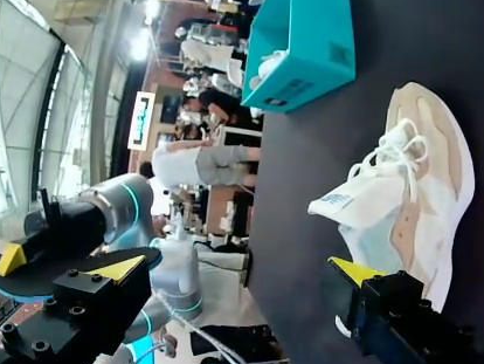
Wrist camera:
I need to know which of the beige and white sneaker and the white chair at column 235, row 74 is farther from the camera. white chair
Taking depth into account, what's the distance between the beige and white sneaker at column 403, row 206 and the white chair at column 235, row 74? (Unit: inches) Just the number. 101
